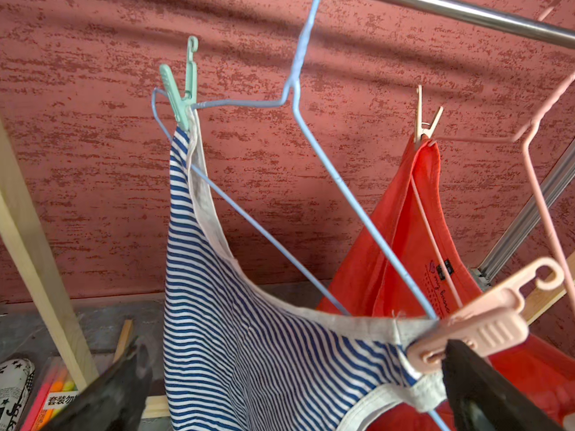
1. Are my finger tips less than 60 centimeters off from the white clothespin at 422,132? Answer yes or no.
Yes.
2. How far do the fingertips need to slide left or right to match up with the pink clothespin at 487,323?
Right by 79 millimeters.
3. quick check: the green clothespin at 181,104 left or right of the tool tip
Left.
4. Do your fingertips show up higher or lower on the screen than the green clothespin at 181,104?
Lower.
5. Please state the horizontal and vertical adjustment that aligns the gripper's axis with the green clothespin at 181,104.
Left by 98 millimeters, then up by 33 millimeters.
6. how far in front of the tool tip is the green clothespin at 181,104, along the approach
193 millimeters.
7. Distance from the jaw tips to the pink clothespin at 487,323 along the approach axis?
24 millimeters.
